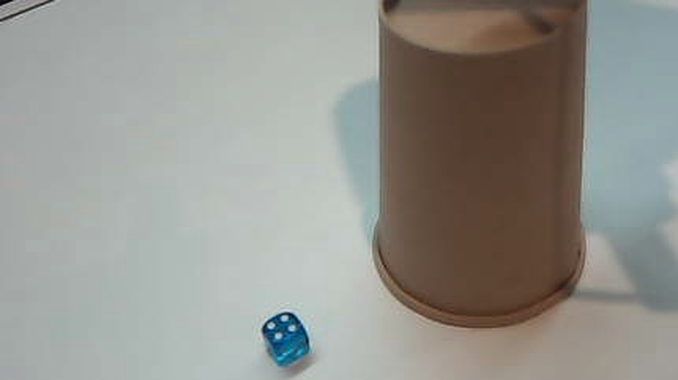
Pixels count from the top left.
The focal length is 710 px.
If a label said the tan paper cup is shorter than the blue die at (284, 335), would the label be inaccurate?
yes
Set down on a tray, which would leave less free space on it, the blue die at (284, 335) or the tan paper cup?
the tan paper cup
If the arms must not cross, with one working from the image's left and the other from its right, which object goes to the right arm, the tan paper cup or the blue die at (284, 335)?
the tan paper cup
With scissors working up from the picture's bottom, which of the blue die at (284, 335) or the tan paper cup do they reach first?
the blue die
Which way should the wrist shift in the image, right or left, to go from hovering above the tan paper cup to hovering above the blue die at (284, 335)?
left
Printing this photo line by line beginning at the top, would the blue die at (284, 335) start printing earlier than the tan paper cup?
no
